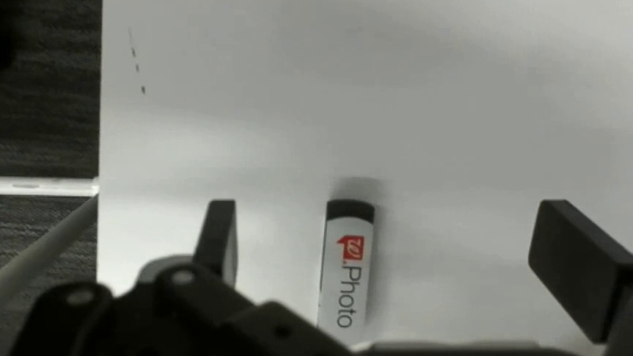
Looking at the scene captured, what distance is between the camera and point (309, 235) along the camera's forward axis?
8.37 inches

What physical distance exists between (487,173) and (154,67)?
0.133 meters

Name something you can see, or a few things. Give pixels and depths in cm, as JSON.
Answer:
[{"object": "flat white-and-black stick", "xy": [346, 271], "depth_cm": 20.9}]

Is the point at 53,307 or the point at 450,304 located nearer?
the point at 53,307

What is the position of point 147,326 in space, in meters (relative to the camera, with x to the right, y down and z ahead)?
(-0.033, 0.029, 0.103)

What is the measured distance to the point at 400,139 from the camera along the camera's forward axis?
0.678 feet

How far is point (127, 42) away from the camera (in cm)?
20.2

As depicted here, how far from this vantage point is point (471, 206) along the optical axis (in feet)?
0.691

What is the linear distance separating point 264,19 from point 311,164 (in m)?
0.056

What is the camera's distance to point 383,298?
0.716 ft

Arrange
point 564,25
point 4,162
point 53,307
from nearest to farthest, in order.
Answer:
1. point 53,307
2. point 564,25
3. point 4,162

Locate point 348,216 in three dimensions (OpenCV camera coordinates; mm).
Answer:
(12, 15, 207)

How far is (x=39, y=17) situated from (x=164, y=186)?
105.3cm

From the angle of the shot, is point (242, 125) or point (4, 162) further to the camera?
point (4, 162)

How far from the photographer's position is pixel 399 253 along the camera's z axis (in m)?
0.215

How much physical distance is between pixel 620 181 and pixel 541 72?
0.053 m

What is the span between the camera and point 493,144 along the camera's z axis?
0.680ft

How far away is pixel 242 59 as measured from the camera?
203mm
